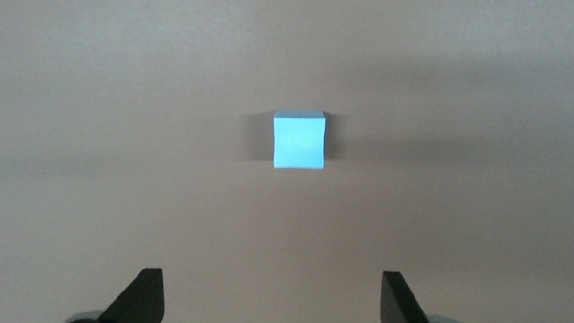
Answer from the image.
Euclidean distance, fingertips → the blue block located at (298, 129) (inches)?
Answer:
10.9 inches
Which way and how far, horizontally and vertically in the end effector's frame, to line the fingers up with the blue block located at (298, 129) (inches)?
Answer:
0.5 inches right, then 2.6 inches up
